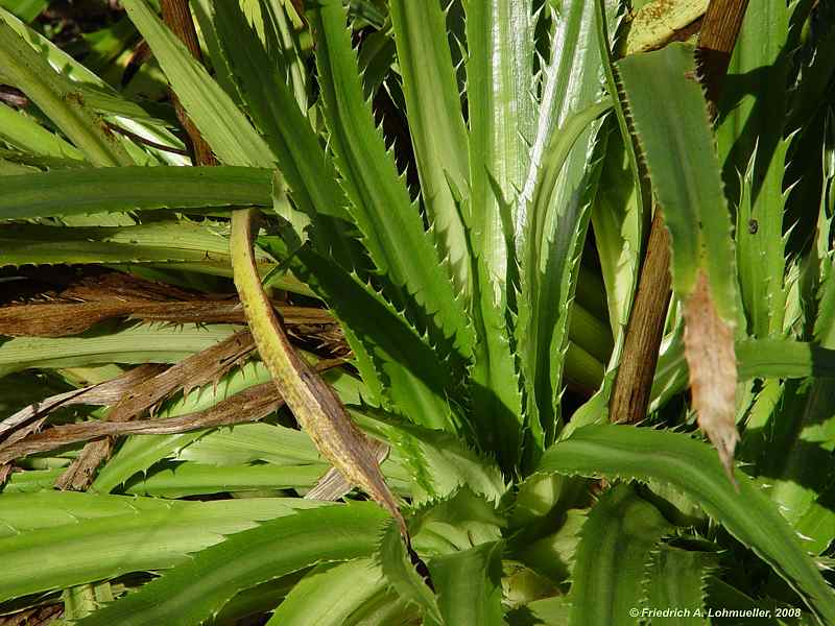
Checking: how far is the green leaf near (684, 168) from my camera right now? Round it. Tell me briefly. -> The distance from the camera to the green leaf near (684, 168) is 40 inches.
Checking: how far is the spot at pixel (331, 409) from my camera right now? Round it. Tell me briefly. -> The distance from the camera to the spot at pixel (331, 409) is 44 inches.
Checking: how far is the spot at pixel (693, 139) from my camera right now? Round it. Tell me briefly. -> The distance from the camera to the spot at pixel (693, 139) is 41 inches.
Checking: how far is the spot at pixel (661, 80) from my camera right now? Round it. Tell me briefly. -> The distance from the camera to the spot at pixel (661, 80) is 43 inches.
